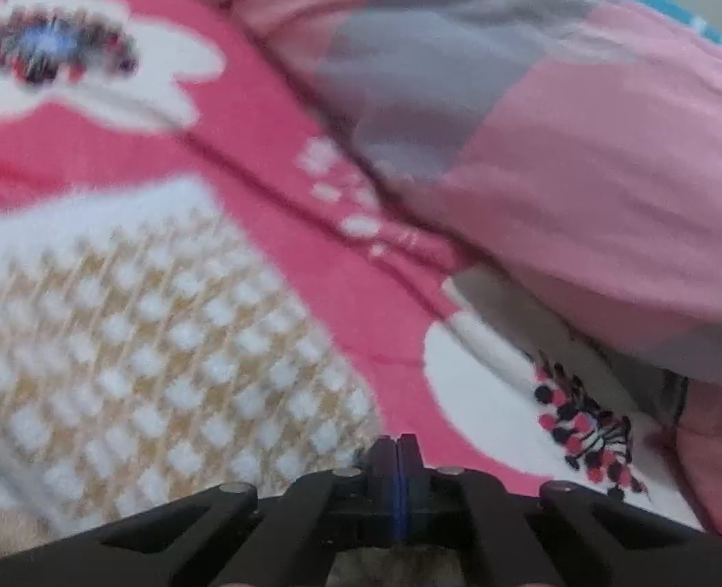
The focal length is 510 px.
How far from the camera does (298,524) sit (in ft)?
0.253

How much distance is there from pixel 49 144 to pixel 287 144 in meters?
0.142

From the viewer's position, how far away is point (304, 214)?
25.3 centimetres

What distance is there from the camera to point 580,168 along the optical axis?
9.07 inches

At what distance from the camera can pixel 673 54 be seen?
0.216 meters

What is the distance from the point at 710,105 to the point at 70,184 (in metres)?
0.299

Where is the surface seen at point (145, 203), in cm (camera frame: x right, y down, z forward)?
(-6.6, -2.8, 14.4)

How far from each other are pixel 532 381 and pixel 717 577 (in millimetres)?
202

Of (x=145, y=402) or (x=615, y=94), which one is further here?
(x=615, y=94)

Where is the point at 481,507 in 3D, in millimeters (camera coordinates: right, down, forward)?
(22, 39, 85)

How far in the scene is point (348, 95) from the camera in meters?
0.307

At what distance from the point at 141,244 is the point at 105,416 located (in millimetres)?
51

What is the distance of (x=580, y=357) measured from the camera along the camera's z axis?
0.994 feet

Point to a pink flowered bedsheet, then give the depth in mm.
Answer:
(42, 149), 180 mm

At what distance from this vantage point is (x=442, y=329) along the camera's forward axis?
0.828 feet

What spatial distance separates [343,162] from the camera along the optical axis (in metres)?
0.309

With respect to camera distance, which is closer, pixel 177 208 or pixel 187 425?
pixel 187 425

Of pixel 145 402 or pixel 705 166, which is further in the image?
pixel 705 166
